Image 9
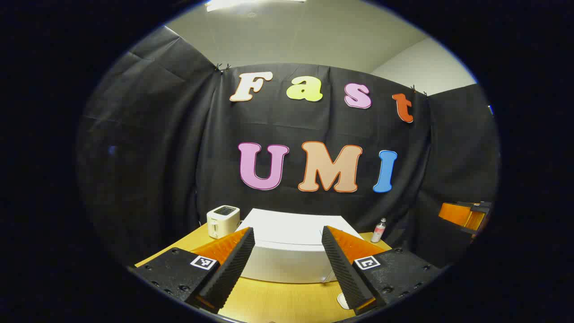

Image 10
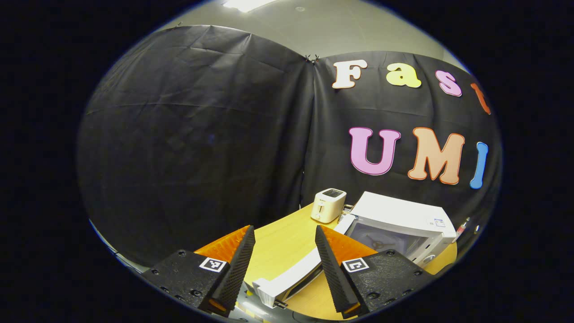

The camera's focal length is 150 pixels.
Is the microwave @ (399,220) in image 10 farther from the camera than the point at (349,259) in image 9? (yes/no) Yes.
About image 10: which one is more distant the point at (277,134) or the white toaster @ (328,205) point at (277,134)
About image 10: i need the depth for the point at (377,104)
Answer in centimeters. 64.1
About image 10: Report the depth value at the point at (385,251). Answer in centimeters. 6.3
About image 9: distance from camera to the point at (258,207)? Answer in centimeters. 80.0
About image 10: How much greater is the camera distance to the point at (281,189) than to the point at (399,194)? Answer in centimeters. 34.1
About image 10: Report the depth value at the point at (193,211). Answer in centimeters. 53.3
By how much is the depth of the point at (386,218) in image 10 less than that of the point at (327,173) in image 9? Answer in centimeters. 44.2
